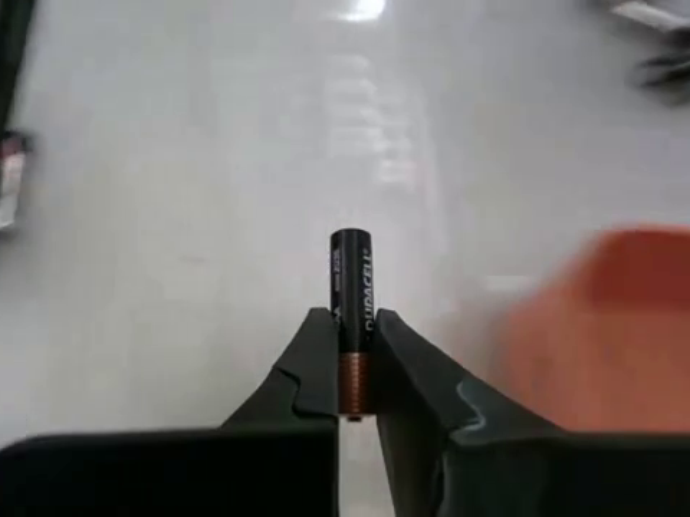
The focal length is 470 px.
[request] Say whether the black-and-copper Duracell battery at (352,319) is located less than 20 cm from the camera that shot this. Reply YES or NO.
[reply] YES
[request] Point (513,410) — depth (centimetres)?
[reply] About 6.5 cm
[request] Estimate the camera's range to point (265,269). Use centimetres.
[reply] About 17.9 cm
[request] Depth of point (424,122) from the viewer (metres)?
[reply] About 0.212 m
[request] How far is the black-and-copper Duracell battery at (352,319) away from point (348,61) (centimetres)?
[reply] About 15.9 cm
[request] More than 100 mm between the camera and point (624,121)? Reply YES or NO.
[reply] YES
